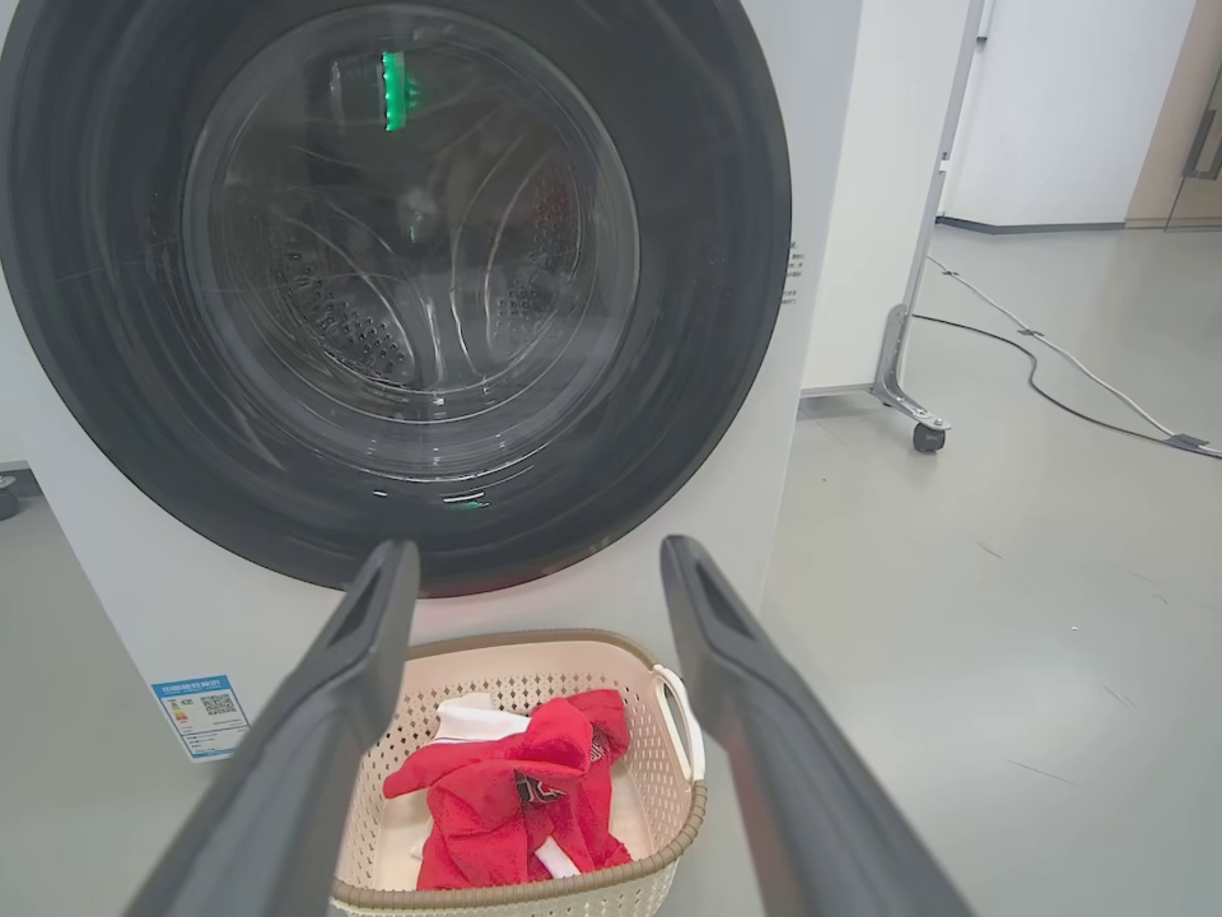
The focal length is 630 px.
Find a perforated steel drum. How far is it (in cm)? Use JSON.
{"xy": [377, 331], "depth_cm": 46.6}
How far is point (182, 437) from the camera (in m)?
0.405
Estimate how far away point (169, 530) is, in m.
0.458
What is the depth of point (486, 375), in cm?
48.5
